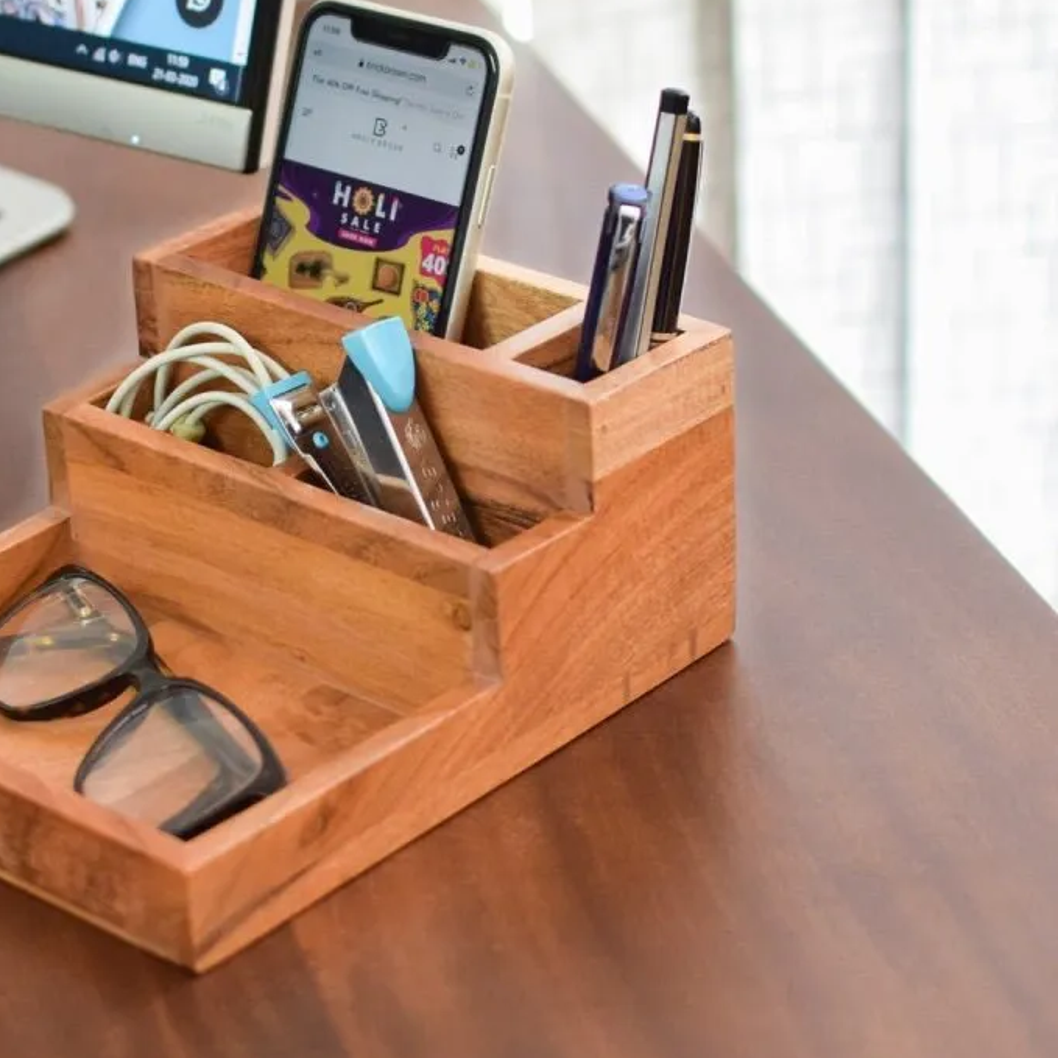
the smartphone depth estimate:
131 cm.
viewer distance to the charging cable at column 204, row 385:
133 cm.
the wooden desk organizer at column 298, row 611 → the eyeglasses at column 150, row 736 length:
8 cm.
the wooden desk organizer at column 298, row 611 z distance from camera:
126 cm.
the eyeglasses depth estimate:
121 cm.
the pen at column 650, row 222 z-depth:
123 cm.
